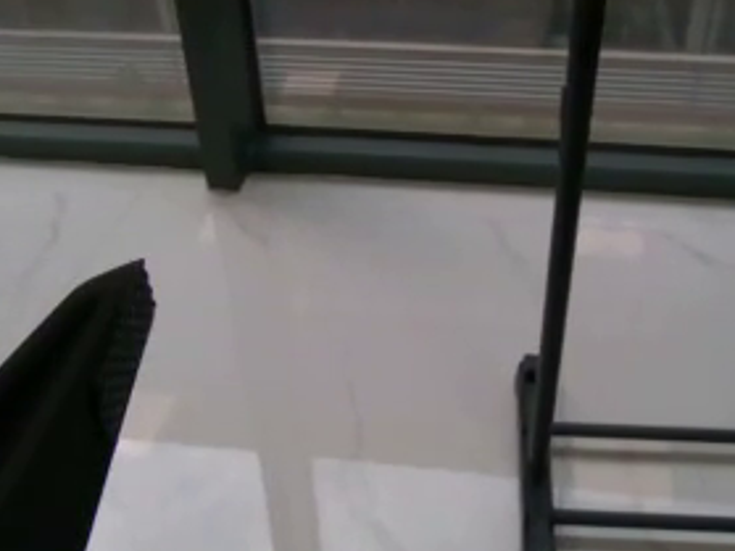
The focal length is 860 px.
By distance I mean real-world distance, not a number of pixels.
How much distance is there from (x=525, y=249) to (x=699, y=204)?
40.5cm

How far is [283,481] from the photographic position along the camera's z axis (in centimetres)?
115.6

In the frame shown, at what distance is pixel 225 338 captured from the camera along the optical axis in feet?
4.625

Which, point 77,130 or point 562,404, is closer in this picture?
point 562,404

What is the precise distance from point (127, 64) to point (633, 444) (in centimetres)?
132.9

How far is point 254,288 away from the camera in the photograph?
5.010 feet

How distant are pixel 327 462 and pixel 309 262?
0.495 meters

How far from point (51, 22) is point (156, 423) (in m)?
1.039

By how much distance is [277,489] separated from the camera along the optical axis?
45.00 inches

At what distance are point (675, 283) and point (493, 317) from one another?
0.355 meters

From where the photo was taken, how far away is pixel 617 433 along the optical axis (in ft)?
3.913

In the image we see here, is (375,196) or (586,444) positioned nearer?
(586,444)

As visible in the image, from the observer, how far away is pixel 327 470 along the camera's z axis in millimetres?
1167

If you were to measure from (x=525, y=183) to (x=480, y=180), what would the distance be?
92 millimetres

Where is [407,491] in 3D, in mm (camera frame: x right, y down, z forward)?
(52, 289, 1136)

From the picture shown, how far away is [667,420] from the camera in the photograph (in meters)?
1.239

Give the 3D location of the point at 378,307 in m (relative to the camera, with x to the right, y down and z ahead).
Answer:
(0.018, 0.055, 1.473)

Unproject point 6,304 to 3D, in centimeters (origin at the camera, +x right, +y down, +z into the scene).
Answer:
(-62.2, 5.2, 150.8)

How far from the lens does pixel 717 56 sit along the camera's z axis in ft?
5.544

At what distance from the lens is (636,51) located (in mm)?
1711
